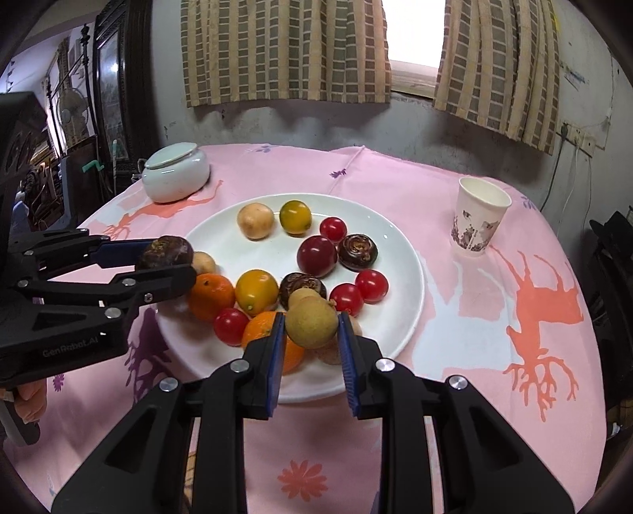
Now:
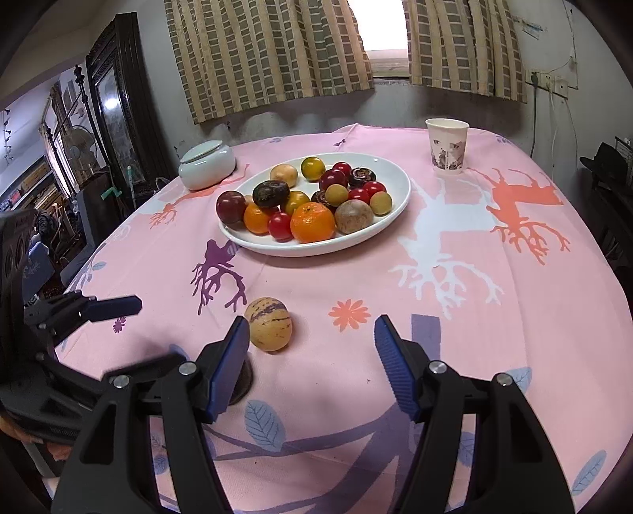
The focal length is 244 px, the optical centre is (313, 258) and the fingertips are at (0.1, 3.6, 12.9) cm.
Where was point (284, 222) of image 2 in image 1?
[235, 328]
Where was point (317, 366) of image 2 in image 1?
out of view
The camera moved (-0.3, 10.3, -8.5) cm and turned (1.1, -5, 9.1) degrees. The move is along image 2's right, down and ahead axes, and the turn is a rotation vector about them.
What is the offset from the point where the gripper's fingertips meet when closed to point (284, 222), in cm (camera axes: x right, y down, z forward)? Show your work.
Match in image 1: (235, 328)
Lens distortion: small
Corrected for the turn = (235, 328) rotated by (-1.1, 5, -9.1) degrees = (270, 341)
Disparity in y = 341 - 222 = 119 px
Pixels from centre = 341 - 258 = 83 px
Depth = (focal length * move down - pixels from centre * move ahead) / disparity = (244 * 10.3 - 83 * (-8.5)) / 119 = (2513.2 - (-705.5)) / 119 = 3218.7 / 119 = 27.0 cm
Right of the camera = (x - centre x) * depth / focal length = (284 - 313) * 27.0 / 244 = -3.2 cm
Down from the camera = (y - centre y) * depth / focal length = (222 - 258) * 27.0 / 244 = -4.0 cm
Offset = (right, down, depth) - fingertips = (-3.2, -4.0, 27.0) - (0.1, 3.6, 12.9) = (-3.3, -7.6, 14.1) cm
Between the fingers? no
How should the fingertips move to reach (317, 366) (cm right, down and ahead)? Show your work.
Match in image 1: out of view, so can't triangulate
Depth by eye ~ 16.7 cm
Right of the camera ~ 0.3 cm
Down from the camera ~ 8.0 cm
Offset = (right, down, depth) - fingertips = (0.3, 8.0, 16.7) - (0.1, 3.6, 12.9) = (0.2, 4.4, 3.8) cm
Between the fingers? no
